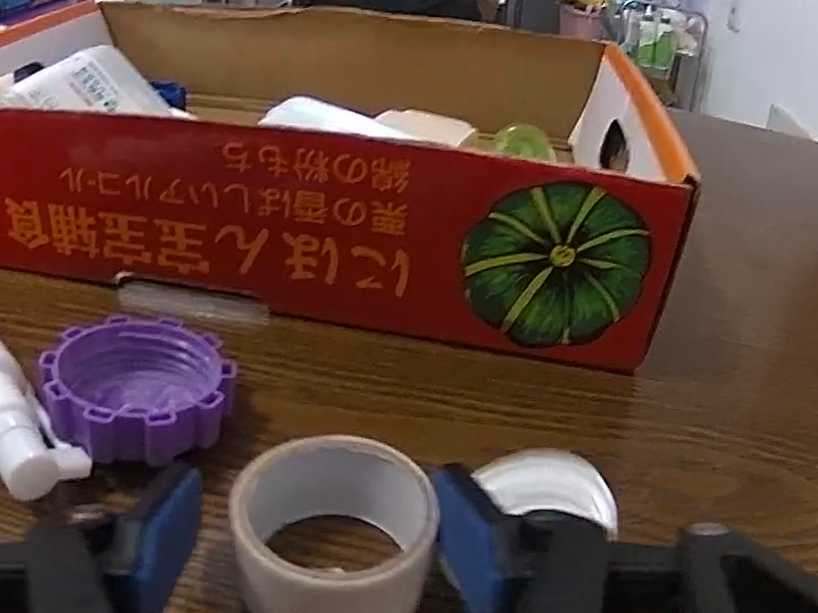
Let's figure out how wide the purple lid at (x=124, y=389) is. Measure in inches. Leave out the unit.
2.1
How far does the camera sit from the grey tape roll at (x=302, y=480) (inches)? Leave out the unit.
6.2
